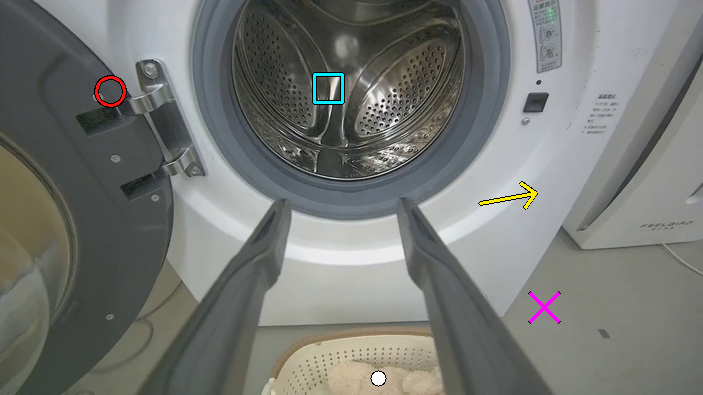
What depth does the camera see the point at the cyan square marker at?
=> 66.9 centimeters
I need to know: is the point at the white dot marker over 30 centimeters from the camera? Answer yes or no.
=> yes
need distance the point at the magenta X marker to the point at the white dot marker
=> 44.0 centimeters
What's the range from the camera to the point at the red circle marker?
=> 23.2 centimeters
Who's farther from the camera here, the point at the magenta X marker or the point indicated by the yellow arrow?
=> the point at the magenta X marker
